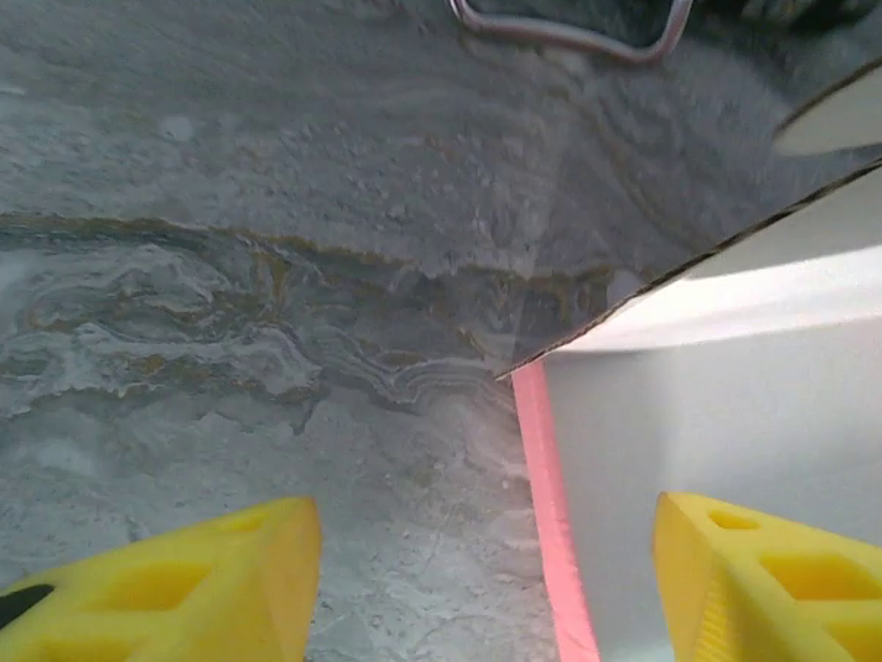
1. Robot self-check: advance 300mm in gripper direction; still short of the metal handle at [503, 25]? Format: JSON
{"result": false}
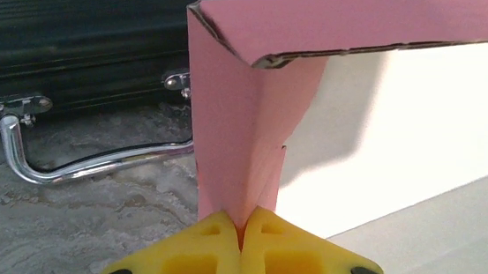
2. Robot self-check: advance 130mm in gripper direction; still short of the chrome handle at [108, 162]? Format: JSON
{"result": false}
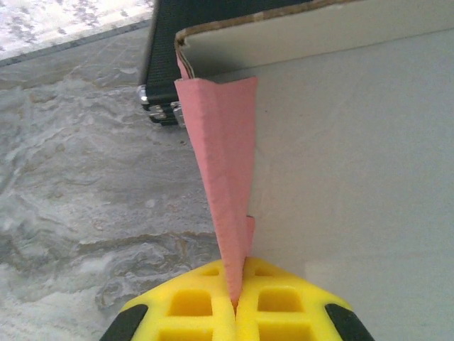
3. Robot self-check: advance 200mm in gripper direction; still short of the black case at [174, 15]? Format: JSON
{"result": true}
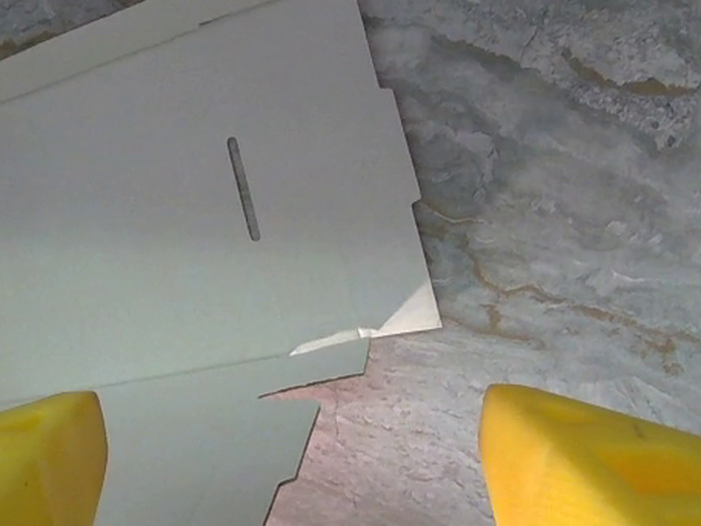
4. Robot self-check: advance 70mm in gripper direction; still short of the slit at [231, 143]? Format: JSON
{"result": true}
